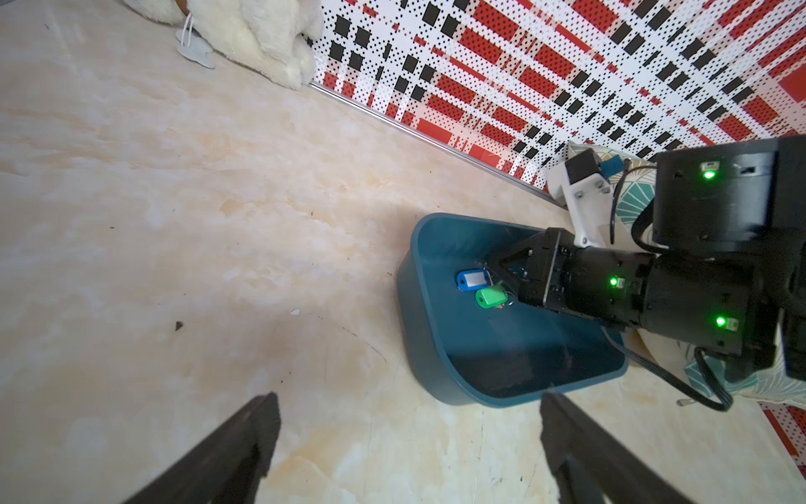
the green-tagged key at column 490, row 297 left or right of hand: Right.
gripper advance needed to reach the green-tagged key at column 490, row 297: 20.8 centimetres.
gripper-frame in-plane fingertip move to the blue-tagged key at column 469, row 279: Right: 7.3 centimetres, down: 8.9 centimetres.
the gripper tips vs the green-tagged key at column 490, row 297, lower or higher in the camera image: Lower.
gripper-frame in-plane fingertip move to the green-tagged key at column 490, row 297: Right: 9.7 centimetres, down: 10.8 centimetres.
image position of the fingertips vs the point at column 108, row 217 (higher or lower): Lower.
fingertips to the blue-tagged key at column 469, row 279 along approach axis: 21.4 centimetres.
